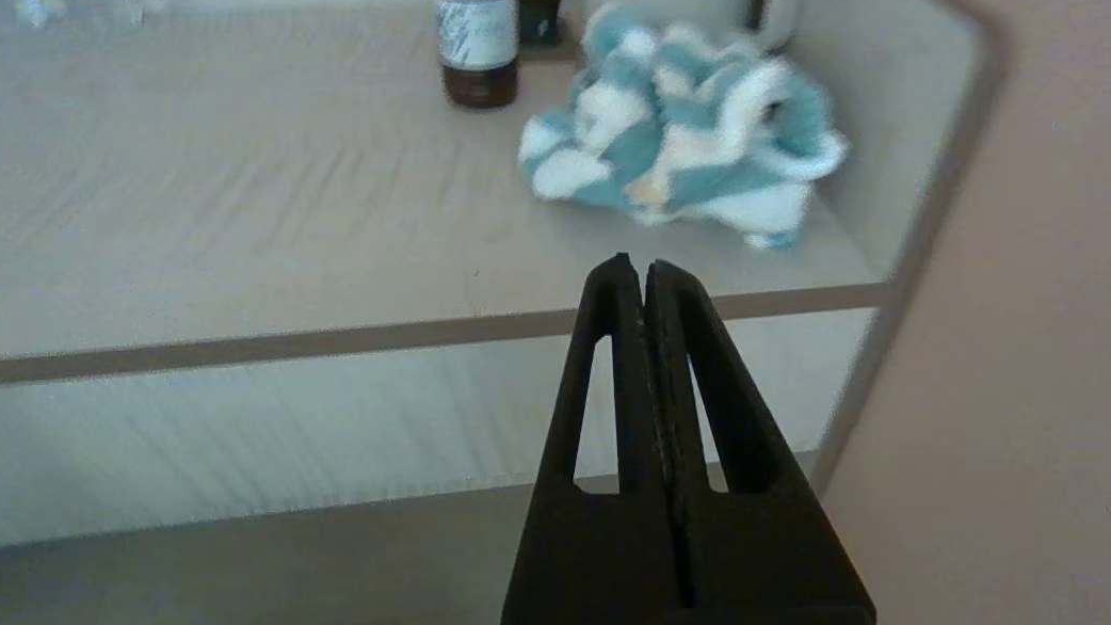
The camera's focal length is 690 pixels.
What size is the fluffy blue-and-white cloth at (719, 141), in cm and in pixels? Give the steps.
True size ~ 16.7 cm
Opposite edges: (569, 99), (830, 172)
Size in pixels = sqrt((830 - 569)**2 + (172 - 99)**2) = 271 px
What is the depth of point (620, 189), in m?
0.404
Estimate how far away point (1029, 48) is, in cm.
32.2
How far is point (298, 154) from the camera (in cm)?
52.1
